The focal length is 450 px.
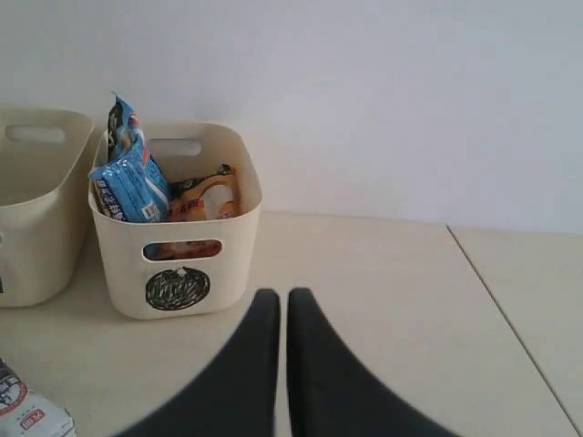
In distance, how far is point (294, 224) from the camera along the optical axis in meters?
0.70

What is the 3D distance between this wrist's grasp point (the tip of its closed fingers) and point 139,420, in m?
0.36

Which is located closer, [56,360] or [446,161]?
[56,360]

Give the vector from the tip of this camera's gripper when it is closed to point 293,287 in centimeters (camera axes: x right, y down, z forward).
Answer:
(0.5, 8.2, 46.1)

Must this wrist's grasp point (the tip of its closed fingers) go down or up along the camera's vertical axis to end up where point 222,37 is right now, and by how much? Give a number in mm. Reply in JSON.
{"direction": "up", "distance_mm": 236}

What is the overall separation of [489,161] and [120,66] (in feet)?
1.79

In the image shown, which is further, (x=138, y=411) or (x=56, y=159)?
(x=56, y=159)

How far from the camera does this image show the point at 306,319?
9.8 centimetres

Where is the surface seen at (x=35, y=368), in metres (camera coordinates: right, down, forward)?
(-0.247, 0.165, 0.441)

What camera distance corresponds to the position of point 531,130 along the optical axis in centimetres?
66.1

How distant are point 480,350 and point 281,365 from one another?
500mm

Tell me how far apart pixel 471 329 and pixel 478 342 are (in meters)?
0.02

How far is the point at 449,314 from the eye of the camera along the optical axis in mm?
575

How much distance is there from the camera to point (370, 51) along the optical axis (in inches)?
23.04

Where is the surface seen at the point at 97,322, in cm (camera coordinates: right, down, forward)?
(-21.1, 13.6, 49.7)

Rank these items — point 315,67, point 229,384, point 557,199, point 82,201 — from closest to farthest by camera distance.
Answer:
1. point 229,384
2. point 82,201
3. point 315,67
4. point 557,199

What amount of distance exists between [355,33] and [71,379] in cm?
50.1

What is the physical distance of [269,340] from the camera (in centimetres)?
8.8

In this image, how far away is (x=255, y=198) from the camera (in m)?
0.51

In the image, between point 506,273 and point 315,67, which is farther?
point 506,273

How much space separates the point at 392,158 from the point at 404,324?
9.80 inches

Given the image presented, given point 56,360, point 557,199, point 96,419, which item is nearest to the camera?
point 96,419

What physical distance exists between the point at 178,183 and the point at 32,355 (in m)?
0.27

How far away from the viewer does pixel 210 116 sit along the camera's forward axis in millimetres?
629

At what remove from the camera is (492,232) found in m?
0.75

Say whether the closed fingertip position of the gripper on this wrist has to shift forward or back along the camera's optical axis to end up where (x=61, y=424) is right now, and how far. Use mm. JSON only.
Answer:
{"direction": "forward", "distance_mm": 235}

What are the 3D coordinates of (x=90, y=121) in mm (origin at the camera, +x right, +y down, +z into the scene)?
(-264, -103, 599)
